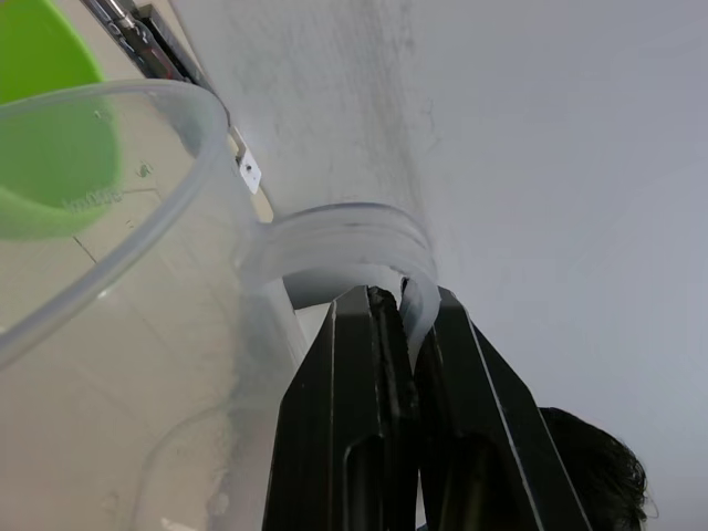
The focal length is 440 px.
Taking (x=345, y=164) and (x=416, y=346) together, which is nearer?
(x=416, y=346)

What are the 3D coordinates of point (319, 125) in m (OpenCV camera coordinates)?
(-0.050, -0.193, 0.608)

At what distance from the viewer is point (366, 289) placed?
8.0 centimetres

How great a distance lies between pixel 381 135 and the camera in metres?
0.609

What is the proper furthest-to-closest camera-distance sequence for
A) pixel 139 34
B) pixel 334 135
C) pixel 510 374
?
1. pixel 334 135
2. pixel 139 34
3. pixel 510 374

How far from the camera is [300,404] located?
0.202ft

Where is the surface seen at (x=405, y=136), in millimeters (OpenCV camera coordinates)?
(71, -176, 605)

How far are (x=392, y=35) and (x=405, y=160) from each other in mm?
177

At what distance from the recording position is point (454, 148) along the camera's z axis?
60.9 centimetres

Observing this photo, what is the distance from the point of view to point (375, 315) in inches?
2.93

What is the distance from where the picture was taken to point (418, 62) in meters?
0.523

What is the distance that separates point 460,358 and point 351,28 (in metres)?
0.530

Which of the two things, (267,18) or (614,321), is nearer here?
(267,18)

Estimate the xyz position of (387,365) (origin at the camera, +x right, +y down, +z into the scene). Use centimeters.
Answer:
(0.5, 1.6, 6.6)

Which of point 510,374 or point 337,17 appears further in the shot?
point 337,17

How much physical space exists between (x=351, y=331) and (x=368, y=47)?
527 millimetres

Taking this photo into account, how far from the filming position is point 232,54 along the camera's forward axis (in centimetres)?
54.2

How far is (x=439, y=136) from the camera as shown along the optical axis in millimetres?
596

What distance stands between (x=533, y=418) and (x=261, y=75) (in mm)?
583

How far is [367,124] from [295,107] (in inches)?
3.97

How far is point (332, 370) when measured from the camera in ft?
0.209

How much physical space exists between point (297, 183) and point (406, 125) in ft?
0.638

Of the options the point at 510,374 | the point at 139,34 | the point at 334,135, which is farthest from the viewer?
the point at 334,135
